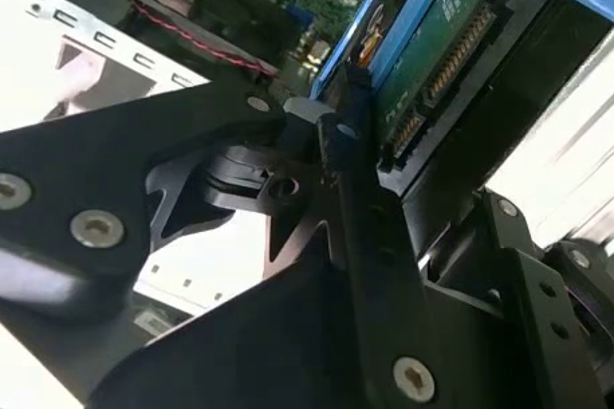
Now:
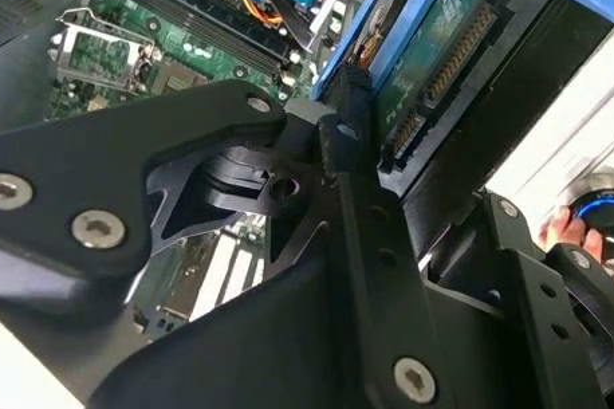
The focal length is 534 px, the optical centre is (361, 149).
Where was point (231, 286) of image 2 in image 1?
hidden
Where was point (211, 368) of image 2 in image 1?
on the gripper
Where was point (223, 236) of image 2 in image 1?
hidden
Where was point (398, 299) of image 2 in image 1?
on the gripper
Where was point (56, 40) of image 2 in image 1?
out of view
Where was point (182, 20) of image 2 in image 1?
out of view
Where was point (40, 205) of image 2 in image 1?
on the gripper
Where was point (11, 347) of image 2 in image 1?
on the gripper
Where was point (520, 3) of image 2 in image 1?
moved
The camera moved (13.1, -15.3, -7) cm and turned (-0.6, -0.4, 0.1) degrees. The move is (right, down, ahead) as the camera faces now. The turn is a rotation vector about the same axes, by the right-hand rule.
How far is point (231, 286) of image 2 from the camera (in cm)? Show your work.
Same point in image 1: hidden, so can't triangulate
Depth: about 47.9 cm
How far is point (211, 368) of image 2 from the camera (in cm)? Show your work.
Same point in image 1: it moves with the camera, so can't triangulate
Depth: about 6.1 cm
